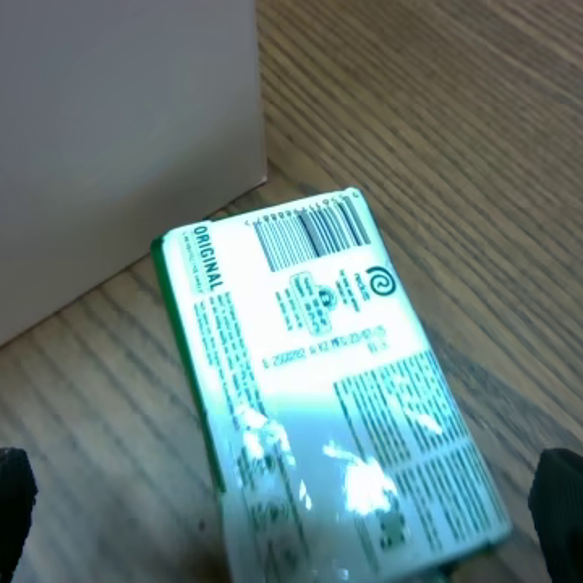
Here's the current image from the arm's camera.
finger-to-green-and-white packet gap: 0.9 inches
